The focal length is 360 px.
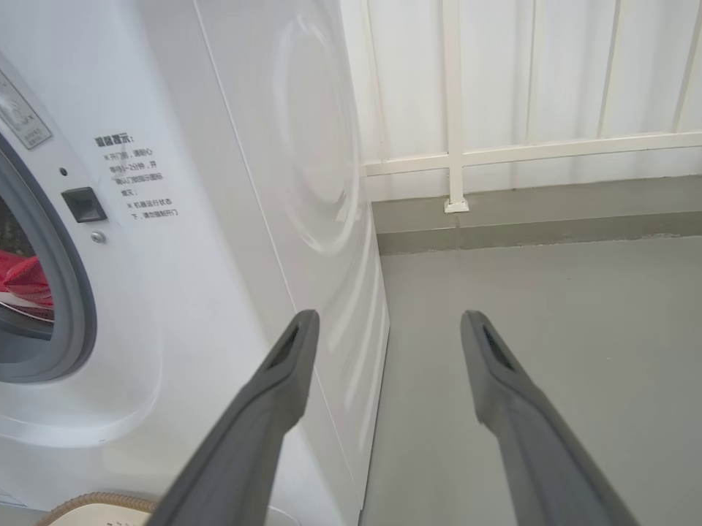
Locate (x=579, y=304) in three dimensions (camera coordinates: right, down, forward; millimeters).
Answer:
(488, 89, 720)

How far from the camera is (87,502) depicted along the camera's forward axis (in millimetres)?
406

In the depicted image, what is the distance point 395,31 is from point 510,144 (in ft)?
1.434

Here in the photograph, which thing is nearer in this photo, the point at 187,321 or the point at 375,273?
the point at 187,321

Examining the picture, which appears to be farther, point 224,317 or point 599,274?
point 599,274

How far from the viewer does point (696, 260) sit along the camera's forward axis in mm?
764

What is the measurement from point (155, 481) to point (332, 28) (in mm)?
548

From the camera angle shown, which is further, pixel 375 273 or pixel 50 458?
pixel 375 273

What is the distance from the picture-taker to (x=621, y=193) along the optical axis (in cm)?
100.4

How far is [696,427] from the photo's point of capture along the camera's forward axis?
45.5cm

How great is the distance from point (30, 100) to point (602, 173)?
4.249 feet

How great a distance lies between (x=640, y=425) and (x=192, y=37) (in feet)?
2.239

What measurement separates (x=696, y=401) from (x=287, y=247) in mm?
651

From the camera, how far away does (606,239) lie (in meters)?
0.921

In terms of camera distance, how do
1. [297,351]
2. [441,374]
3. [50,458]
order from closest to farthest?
[297,351] < [50,458] < [441,374]

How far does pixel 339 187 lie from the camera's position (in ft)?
1.400

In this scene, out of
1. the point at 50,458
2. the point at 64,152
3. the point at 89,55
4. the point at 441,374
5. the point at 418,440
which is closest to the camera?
the point at 89,55

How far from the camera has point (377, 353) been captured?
61.0cm

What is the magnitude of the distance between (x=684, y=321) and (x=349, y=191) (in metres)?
0.693

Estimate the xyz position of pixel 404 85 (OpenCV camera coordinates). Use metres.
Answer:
(0.144, -0.478, 0.940)

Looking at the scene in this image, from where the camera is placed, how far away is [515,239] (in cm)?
97.2

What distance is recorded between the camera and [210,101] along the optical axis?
0.196 m

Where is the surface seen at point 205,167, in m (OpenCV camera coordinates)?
(-0.076, -0.050, 0.192)
